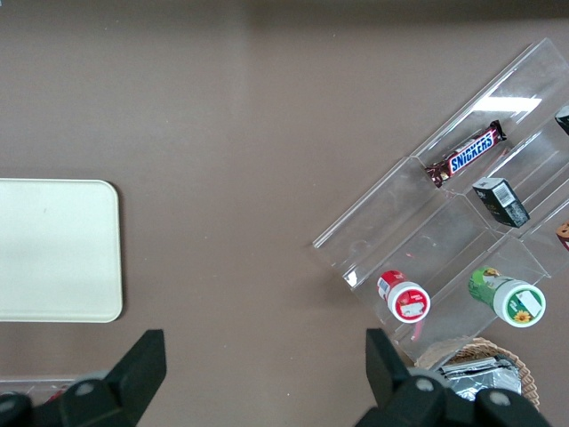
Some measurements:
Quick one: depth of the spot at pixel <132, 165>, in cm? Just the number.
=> 61.1
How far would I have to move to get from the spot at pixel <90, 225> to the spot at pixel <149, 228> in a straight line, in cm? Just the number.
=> 10.2
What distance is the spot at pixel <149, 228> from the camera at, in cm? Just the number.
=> 62.2
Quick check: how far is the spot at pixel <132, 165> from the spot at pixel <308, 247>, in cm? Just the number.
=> 33.7
